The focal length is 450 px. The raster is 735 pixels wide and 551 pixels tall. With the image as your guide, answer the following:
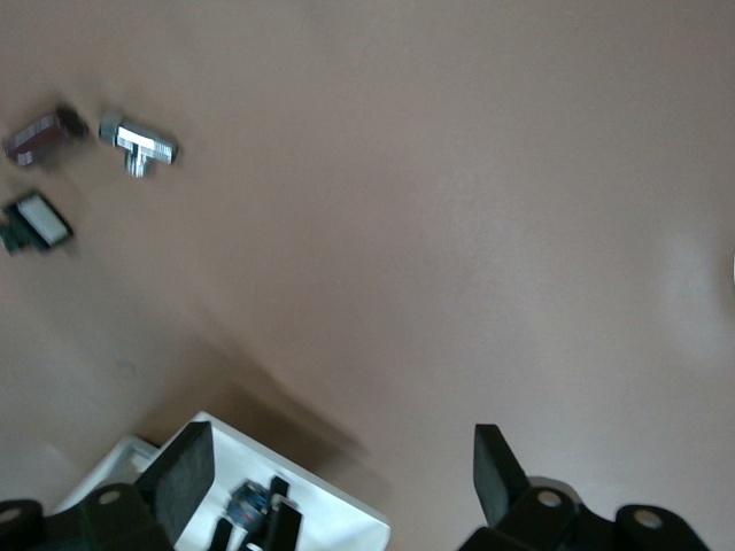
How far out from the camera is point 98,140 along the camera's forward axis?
0.38 metres

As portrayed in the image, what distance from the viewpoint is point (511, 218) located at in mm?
413

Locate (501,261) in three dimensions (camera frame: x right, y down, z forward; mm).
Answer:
(127, -19, 434)

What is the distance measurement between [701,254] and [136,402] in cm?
63.6

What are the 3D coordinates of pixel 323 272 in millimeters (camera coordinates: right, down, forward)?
(-48, -8, 443)

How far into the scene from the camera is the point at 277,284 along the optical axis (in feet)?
1.47

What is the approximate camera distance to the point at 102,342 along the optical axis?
0.49 metres

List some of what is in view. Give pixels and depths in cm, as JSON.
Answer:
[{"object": "metal fitting", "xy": [138, 141], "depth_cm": 36.7}]

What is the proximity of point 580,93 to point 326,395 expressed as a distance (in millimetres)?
398

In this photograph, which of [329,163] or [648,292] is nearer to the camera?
[329,163]

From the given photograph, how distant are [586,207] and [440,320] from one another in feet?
0.58

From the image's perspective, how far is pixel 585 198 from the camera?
1.320 feet

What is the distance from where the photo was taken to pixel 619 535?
97 mm

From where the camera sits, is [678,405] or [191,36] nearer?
[191,36]

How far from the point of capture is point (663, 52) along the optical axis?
345mm

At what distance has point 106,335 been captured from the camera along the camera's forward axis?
19.04 inches

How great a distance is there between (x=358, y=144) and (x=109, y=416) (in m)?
0.45

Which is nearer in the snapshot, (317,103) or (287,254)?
(317,103)
